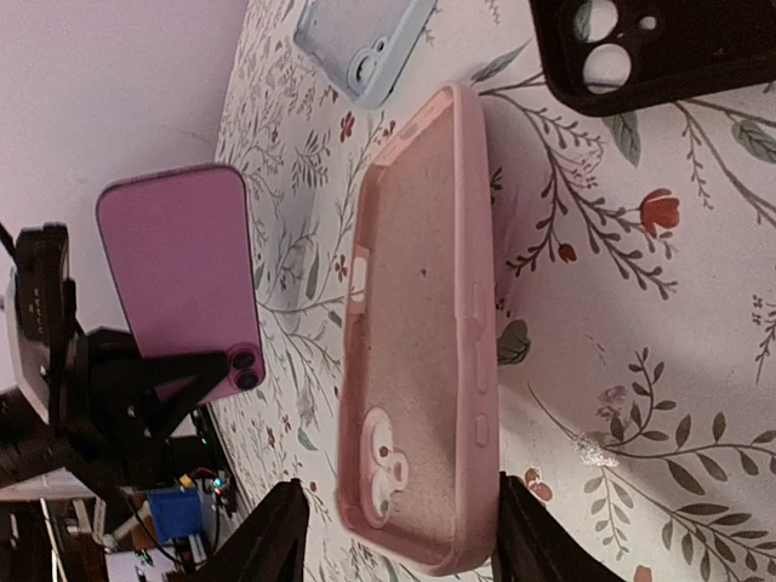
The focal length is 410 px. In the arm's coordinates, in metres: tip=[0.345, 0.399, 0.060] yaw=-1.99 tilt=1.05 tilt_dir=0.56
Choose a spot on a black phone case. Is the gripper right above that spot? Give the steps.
Black phone case: at (705, 47)
Spot straight below the gripper: (445, 484)
Error right in the image ≈ 0.070 m
Error up in the image ≈ 0.108 m
Image right, in the arm's axes = (cos(yaw), sin(yaw)) = (cos(-1.99), sin(-1.99)) = (-0.407, -0.913)
Image up, in the arm's axes = (-sin(yaw), cos(yaw)) = (0.913, -0.407)
Move = error right · image right + error up · image up = 0.070 · (-0.407, -0.913) + 0.108 · (0.913, -0.407) = (0.070, -0.108) m
Goal = tip + move = (0.345, 0.399) + (0.070, -0.108) = (0.415, 0.291) m
Distance to move = √(0.070² + (-0.108)²) = 0.129 m
Lined up (within 0.02 m)? 0.129 ≥ 0.02, so no
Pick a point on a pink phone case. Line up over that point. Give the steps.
Pink phone case: at (173, 227)
Spot straight below the gripper: (445, 484)
Error right in the image ≈ -0.111 m
Error up in the image ≈ 0.087 m
Image right, in the arm's axes = (cos(yaw), sin(yaw)) = (cos(-1.99), sin(-1.99)) = (-0.407, -0.913)
Image up, in the arm's axes = (-sin(yaw), cos(yaw)) = (0.913, -0.407)
Move = error right · image right + error up · image up = -0.111 · (-0.407, -0.913) + 0.087 · (0.913, -0.407) = (0.125, 0.066) m
Goal = tip + move = (0.345, 0.399) + (0.125, 0.066) = (0.470, 0.465) m
Distance to move = √(0.125² + 0.066²) = 0.141 m
Already lined up (within 0.02 m)? 0.141 ≥ 0.02, so no
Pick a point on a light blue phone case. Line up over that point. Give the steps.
Light blue phone case: at (359, 41)
Spot straight below the gripper: (445, 484)
Error right in the image ≈ -0.087 m
Error up in the image ≈ 0.197 m
Image right, in the arm's axes = (cos(yaw), sin(yaw)) = (cos(-1.99), sin(-1.99)) = (-0.407, -0.913)
Image up, in the arm's axes = (-sin(yaw), cos(yaw)) = (0.913, -0.407)
Move = error right · image right + error up · image up = -0.087 · (-0.407, -0.913) + 0.197 · (0.913, -0.407) = (0.215, -0.001) m
Goal = tip + move = (0.345, 0.399) + (0.215, -0.001) = (0.560, 0.398) m
Distance to move = √(0.215² + (-0.001)²) = 0.215 m
Already lined up (within 0.02 m)? 0.215 ≥ 0.02, so no
